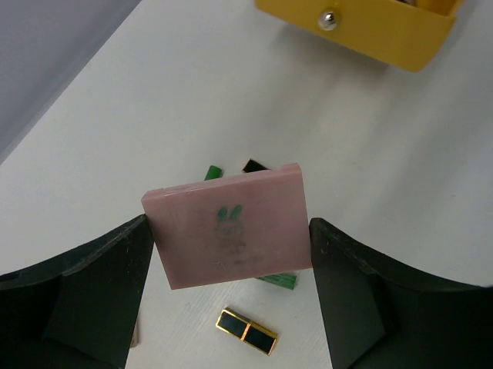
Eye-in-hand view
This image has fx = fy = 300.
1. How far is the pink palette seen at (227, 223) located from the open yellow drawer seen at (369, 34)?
29.4 cm.
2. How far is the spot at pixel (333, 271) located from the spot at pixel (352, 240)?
1.4 cm.
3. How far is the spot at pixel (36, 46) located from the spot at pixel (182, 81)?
23.9 cm.
